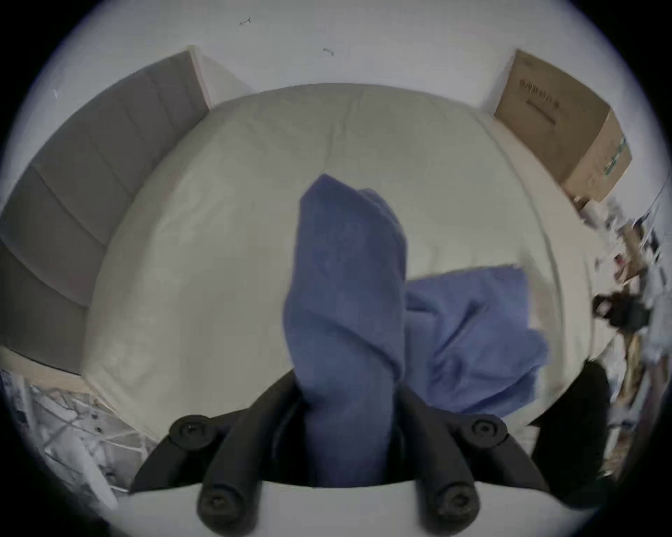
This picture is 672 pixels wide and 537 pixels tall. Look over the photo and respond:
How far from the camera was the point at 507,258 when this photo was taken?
25.0 cm

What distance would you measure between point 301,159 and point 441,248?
0.29 meters

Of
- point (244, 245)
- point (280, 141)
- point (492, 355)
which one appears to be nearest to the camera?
point (492, 355)

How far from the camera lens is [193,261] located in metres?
0.24

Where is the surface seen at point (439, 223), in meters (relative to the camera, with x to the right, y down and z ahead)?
(0.158, -0.071, 0.272)

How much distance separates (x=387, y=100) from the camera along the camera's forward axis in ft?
1.73

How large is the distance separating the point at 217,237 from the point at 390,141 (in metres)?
0.40

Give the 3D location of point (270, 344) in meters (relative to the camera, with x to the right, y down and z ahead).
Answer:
(-0.071, 0.082, 0.198)

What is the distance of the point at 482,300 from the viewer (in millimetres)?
194

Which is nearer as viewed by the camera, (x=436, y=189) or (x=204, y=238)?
(x=204, y=238)

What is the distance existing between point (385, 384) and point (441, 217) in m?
0.29

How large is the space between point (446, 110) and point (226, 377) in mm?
1010

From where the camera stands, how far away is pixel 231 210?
27.9cm

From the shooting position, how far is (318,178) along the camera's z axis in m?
0.31

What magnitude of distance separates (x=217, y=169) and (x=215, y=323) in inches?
12.70

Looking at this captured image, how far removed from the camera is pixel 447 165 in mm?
344

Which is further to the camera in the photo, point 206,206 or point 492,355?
point 206,206

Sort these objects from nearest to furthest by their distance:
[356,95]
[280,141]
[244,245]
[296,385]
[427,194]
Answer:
[296,385], [244,245], [427,194], [280,141], [356,95]

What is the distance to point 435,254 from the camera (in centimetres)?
24.9

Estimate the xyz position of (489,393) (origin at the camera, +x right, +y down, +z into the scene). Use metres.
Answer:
(0.159, 0.129, 0.139)

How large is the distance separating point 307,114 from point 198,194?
0.37 meters

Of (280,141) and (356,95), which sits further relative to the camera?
(356,95)

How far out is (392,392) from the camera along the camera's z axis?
62mm
